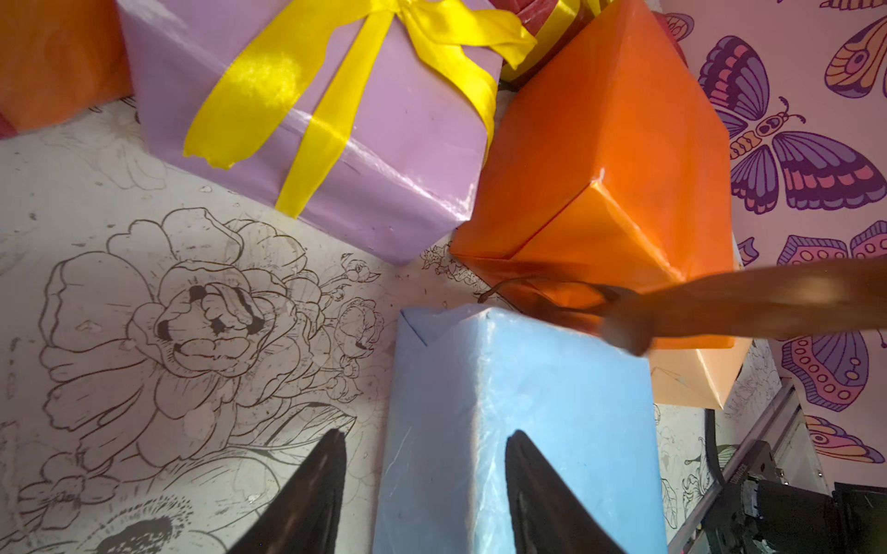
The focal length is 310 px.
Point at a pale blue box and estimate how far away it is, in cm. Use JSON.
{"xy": [494, 372], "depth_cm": 12.0}
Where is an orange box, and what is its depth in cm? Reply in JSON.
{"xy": [602, 204], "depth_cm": 13.6}
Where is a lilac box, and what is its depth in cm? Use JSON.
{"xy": [395, 193], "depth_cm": 12.7}
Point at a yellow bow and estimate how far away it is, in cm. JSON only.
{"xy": [269, 75], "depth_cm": 10.0}
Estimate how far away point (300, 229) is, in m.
0.17
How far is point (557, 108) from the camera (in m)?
0.20
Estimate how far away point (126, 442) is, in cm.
12.4
